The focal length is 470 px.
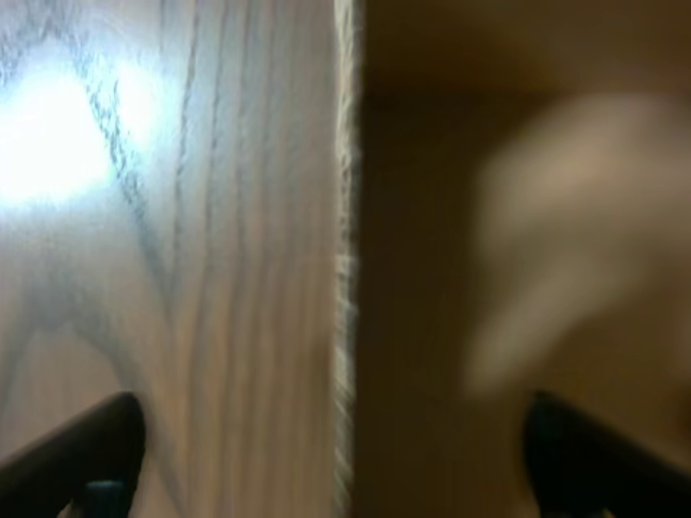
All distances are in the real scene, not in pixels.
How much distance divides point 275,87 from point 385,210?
0.176 ft

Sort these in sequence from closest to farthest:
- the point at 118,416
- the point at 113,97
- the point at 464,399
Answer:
the point at 118,416 → the point at 113,97 → the point at 464,399

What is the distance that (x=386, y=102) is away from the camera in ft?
0.492

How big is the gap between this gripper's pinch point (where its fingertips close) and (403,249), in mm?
78

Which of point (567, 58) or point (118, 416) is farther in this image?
point (567, 58)

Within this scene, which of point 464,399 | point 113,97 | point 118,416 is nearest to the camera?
point 118,416

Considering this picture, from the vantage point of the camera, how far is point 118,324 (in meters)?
0.163

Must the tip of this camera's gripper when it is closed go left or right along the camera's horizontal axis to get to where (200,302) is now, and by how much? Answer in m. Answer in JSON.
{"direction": "left", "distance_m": 0.047}

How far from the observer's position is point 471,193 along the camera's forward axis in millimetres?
156

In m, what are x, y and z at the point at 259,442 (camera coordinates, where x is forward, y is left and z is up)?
(0.173, 0.032, -0.068)

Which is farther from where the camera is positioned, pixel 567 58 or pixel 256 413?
pixel 256 413

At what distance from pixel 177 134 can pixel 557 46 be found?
0.410ft

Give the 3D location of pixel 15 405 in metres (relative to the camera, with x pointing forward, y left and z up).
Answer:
(0.168, 0.123, -0.054)

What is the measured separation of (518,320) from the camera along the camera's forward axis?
0.541ft

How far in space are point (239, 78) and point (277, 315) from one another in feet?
0.263

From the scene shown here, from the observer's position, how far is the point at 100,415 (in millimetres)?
82

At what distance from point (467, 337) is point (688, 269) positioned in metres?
0.079

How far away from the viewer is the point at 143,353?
0.542 ft

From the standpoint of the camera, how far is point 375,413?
17.0cm

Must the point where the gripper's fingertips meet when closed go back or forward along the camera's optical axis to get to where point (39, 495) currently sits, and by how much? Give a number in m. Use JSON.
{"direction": "back", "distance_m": 0.029}

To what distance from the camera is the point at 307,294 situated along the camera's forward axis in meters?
0.162

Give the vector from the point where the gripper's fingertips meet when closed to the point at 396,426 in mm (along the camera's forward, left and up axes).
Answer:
(76, -22, -27)

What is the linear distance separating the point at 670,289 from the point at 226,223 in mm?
154

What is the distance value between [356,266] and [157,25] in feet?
0.330

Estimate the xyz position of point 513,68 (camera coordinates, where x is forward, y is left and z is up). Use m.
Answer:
(0.149, -0.053, 0.061)

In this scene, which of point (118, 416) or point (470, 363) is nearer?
point (118, 416)

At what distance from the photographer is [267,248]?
0.159 m
